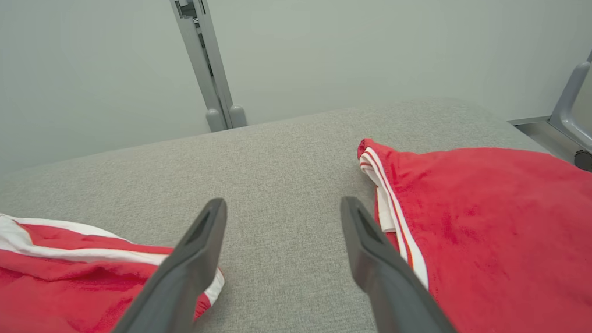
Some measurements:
Distance of the point at (400, 133) from the lens? Round it. Don't use digits.

Forty centimetres.

Which object, the garment at (46, 282) or the point at (445, 127), has more distance to the camera?

The point at (445, 127).

Which object lies further away from the lens, the point at (284, 91) or the point at (114, 230)?

The point at (284, 91).

Which is the more distant of the point at (392, 167) and the point at (414, 283)?

The point at (392, 167).

